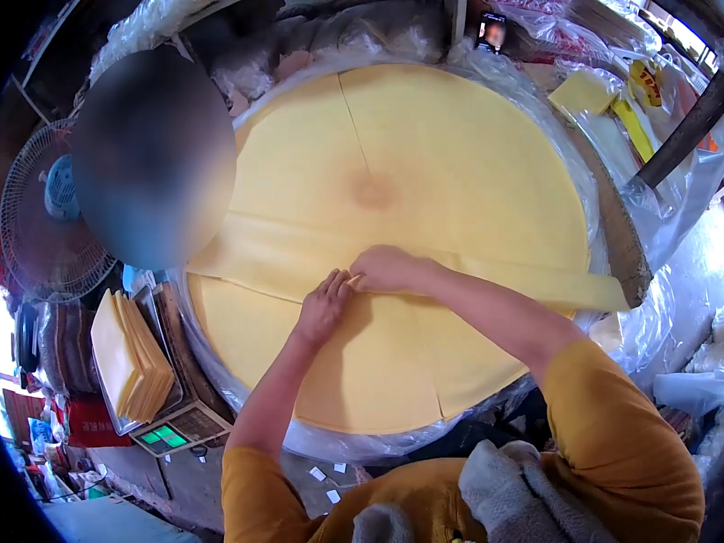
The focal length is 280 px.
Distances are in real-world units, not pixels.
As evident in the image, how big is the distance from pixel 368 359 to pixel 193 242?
1.446 ft

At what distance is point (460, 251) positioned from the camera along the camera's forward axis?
1.552 ft

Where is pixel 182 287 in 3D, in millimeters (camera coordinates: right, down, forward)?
(-371, 35, 488)

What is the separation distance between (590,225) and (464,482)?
51.5cm

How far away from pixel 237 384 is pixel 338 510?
1.006 ft

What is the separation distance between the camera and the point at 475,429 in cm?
38.4

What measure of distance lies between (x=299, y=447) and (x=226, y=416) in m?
0.15

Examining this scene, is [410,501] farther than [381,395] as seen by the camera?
No

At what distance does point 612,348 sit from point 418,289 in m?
0.70

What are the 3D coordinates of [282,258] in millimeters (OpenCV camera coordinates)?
(-149, -24, 507)

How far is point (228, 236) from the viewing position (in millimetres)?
533

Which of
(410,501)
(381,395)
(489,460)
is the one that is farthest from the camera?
(381,395)

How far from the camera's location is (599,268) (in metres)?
0.40

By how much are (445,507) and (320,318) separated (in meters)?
0.31

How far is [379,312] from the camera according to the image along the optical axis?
1.539 feet

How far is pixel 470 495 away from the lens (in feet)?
0.54

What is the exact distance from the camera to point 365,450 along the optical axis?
389 mm

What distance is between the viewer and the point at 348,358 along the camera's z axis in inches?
17.68

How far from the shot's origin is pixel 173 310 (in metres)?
0.45

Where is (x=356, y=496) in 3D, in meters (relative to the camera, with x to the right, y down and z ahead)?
(-0.017, 0.286, 0.269)

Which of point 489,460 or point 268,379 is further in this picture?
point 268,379

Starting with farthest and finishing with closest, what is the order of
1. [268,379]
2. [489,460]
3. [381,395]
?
[381,395]
[268,379]
[489,460]
